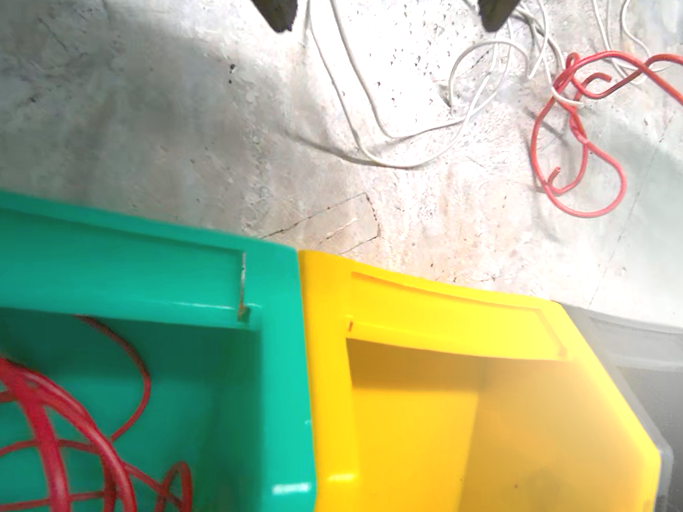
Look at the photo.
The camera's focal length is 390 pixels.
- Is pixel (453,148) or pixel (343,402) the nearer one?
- Pixel (343,402)
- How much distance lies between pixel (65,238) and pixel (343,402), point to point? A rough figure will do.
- 3 inches
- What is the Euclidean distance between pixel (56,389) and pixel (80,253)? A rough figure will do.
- 2 inches
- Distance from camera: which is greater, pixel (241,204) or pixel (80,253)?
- Pixel (241,204)
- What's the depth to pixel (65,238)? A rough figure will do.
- 4 inches
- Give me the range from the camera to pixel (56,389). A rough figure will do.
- 5 inches
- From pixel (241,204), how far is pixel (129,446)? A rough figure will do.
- 3 inches
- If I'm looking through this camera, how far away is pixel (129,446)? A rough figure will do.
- 5 inches
